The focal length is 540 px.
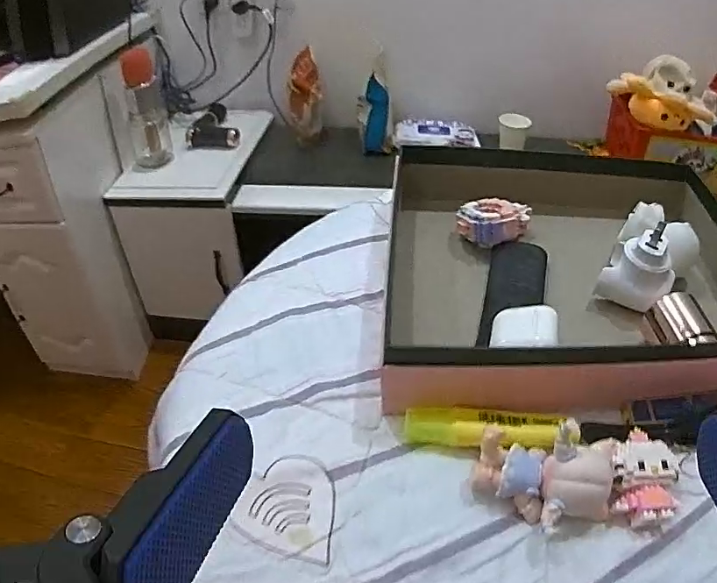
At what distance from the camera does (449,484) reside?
11.28 inches

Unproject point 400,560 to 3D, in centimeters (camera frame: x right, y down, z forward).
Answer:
(1.6, 13.9, 25.5)

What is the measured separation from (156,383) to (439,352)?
1139 mm

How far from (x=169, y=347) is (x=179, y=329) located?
0.216ft

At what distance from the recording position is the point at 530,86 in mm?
1195

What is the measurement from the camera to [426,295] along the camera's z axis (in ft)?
1.312

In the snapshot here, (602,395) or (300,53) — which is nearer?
(602,395)

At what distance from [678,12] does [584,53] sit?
26.9 cm

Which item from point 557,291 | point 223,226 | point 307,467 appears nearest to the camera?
point 307,467

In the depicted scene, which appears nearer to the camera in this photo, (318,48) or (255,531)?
(255,531)

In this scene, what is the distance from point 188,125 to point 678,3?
123.5cm

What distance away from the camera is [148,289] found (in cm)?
125.6

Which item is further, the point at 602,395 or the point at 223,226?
the point at 223,226

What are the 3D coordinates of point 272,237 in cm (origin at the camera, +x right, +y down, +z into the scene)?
(-18.3, -11.1, 112.6)

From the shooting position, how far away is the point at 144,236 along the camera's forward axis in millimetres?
1136

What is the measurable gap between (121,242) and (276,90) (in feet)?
1.735

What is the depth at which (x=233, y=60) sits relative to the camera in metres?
1.234

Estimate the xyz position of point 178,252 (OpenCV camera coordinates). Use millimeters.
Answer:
(-404, -80, 1157)

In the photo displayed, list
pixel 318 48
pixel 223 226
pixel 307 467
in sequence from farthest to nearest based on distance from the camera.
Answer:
1. pixel 318 48
2. pixel 223 226
3. pixel 307 467

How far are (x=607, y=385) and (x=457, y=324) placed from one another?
11.7 cm

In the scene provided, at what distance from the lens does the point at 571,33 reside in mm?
1091

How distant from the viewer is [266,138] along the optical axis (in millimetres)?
1279

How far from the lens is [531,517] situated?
0.265 meters
